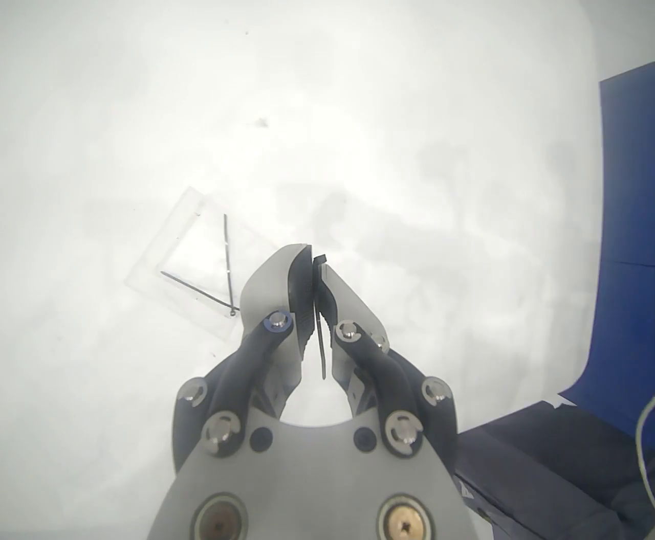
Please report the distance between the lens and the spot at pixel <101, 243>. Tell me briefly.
Roughly 0.216 metres.
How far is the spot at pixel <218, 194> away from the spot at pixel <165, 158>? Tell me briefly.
About 0.055 metres.
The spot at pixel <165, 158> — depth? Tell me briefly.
About 0.216 metres.
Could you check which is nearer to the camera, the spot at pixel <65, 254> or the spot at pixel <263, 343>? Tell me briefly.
The spot at pixel <263, 343> is the nearer one.
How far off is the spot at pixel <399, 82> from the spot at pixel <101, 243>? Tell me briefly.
That's roughly 0.333 metres.
